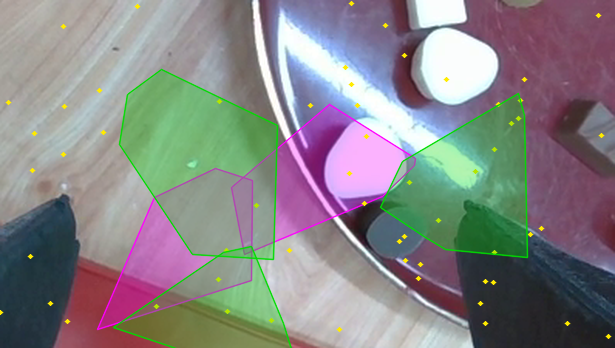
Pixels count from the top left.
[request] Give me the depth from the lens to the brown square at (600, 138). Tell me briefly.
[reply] Estimated at 0.298 meters.
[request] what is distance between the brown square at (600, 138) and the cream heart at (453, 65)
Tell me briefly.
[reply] Roughly 0.078 meters in a straight line.
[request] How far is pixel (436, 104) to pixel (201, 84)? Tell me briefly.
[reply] 0.102 meters
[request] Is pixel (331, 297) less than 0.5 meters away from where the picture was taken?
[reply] yes
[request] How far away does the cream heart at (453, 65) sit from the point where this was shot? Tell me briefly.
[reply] It's 0.274 meters away.
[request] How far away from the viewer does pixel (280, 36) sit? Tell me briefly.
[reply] Depth: 0.274 meters.
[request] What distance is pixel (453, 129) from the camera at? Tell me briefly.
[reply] Estimated at 0.296 meters.
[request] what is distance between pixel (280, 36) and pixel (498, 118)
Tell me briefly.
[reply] The distance is about 0.105 meters.
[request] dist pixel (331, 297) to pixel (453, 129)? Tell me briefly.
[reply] About 0.090 meters, straight-line.
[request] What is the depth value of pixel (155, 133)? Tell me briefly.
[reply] 0.266 meters.
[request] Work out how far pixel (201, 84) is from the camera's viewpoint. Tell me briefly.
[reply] It's about 0.271 meters away.
